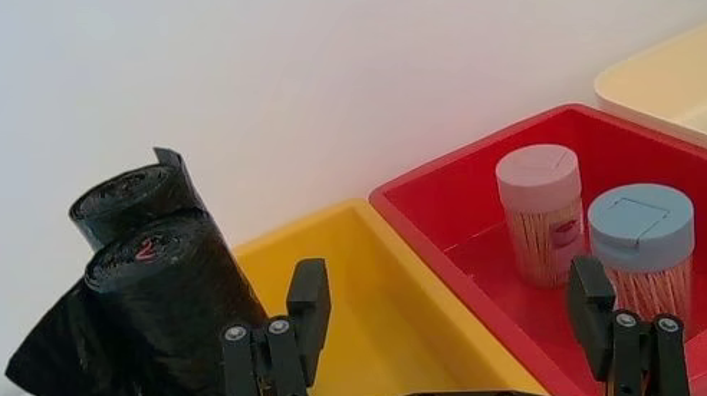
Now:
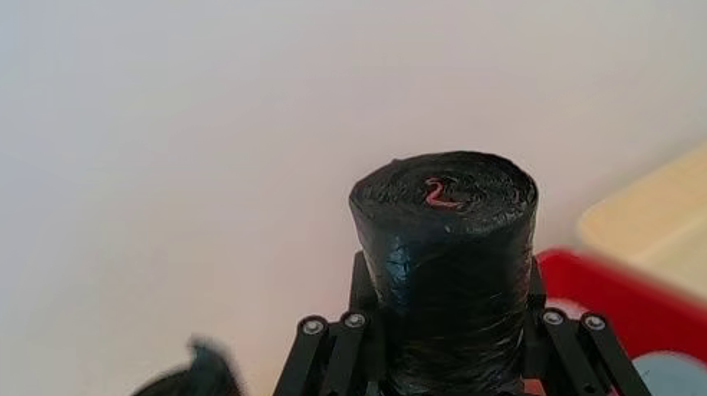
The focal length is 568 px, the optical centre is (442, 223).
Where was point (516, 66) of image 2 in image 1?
out of view
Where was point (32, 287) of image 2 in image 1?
[14, 189]
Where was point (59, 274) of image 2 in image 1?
[37, 177]
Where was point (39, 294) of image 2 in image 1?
[22, 196]
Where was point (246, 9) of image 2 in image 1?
out of view
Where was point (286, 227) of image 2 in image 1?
[246, 129]
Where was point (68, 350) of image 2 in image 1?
[57, 248]
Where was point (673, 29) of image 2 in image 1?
out of view
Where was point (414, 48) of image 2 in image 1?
out of view
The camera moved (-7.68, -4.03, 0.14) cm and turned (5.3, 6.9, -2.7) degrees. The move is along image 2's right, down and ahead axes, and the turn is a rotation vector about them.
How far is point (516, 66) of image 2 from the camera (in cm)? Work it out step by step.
Match in image 1: out of view, so can't triangulate
Depth ≈ 44.2 cm
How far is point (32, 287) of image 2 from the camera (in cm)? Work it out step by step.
Match in image 1: (14, 189)
Lens distortion: small
Without the rotation = (14, 189) rotated by (-5.3, -6.9, 2.7) degrees = (-102, 217)
Disparity in x = -102 - 32 = -134 px
Pixels from centre = -102 - 442 = -544 px
Depth = (focal length × move right - pixels from centre × move ahead) / disparity = (568 × (-7.68) - (-544) × 0.14) / (-134) = (-4362.24 - (-76.16)) / (-134) = -4286.08 / (-134) = 32.0 cm
